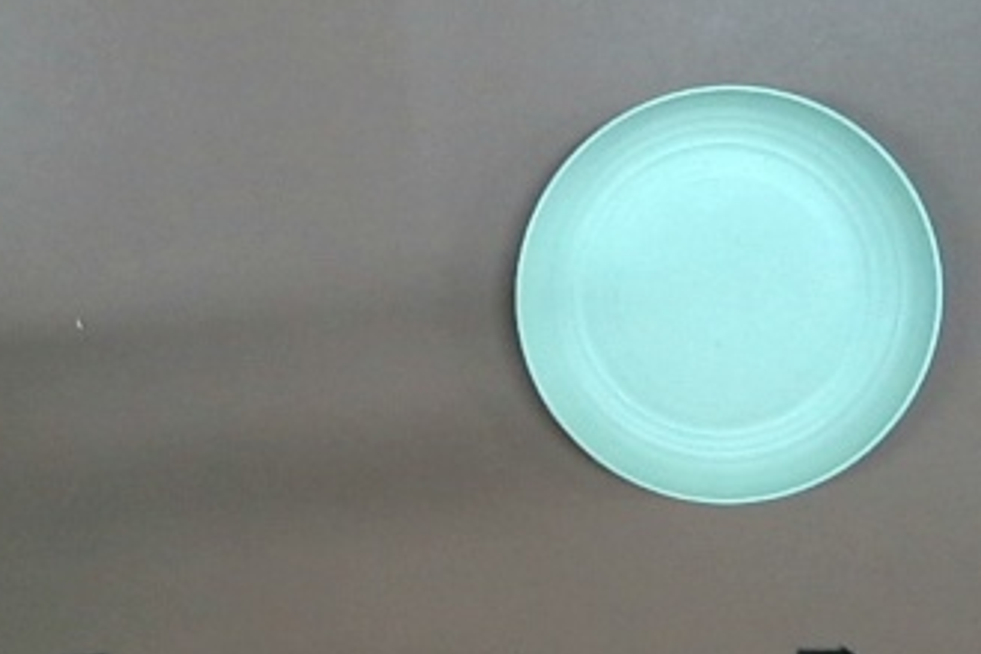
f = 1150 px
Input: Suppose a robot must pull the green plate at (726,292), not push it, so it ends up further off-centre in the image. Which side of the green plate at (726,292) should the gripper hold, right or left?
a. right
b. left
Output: a
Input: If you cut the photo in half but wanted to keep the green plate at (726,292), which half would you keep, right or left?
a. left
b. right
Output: b
